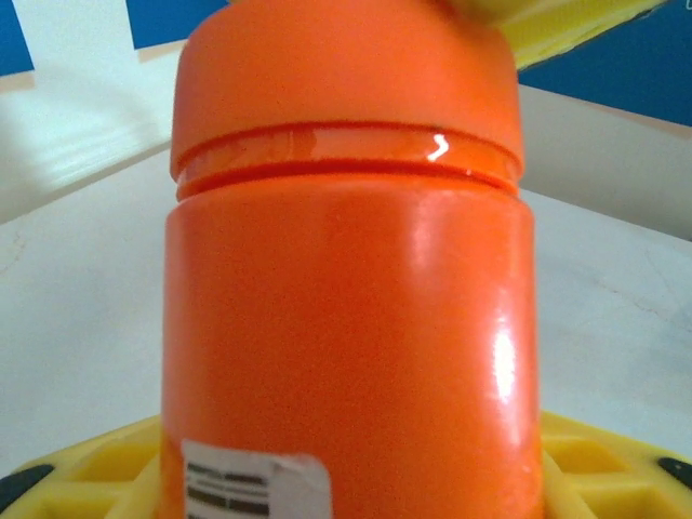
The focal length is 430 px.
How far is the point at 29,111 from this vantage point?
437mm

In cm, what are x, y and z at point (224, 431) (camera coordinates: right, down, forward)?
(-1.5, 2.1, 5.1)

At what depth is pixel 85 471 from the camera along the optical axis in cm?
6.2

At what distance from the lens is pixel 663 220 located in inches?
24.53

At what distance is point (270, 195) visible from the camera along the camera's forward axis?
49 millimetres

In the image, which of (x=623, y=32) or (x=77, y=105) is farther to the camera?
(x=623, y=32)

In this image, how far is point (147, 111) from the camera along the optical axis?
572mm

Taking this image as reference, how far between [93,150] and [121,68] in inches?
4.17

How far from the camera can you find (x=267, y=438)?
0.049 meters

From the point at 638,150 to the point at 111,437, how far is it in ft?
2.340

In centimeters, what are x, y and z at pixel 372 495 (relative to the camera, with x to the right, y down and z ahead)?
(0.3, 2.7, 4.8)

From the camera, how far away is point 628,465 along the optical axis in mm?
61

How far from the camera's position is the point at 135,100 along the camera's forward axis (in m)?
0.547

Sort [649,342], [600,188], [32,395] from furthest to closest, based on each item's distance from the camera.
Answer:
[600,188]
[649,342]
[32,395]

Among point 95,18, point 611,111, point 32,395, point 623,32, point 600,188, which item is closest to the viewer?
point 32,395

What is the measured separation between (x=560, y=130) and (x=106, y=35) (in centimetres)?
61.0

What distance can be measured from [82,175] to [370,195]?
0.580 m

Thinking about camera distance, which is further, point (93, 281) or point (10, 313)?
point (93, 281)

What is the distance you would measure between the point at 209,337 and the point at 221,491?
1.8 centimetres

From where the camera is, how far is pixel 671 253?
540 millimetres

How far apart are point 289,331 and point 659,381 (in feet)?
1.438

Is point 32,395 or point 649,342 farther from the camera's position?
point 649,342

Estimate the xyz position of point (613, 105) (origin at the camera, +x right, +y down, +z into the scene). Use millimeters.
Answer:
(367, -211, 578)
